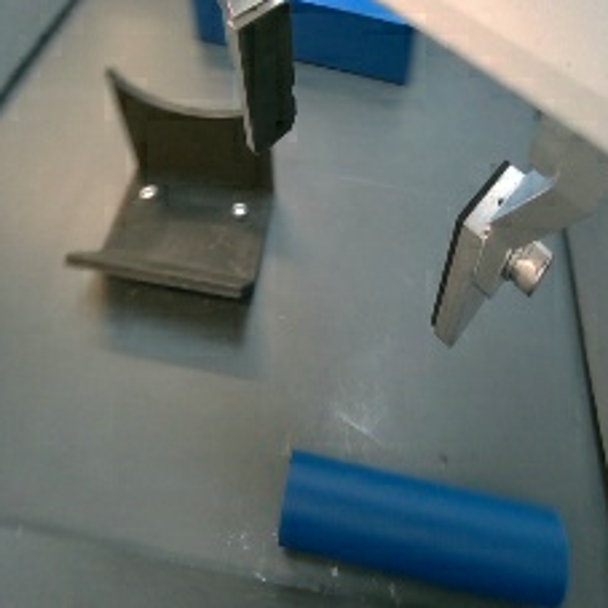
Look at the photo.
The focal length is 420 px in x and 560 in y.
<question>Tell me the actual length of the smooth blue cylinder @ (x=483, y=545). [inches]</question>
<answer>5.8 in</answer>
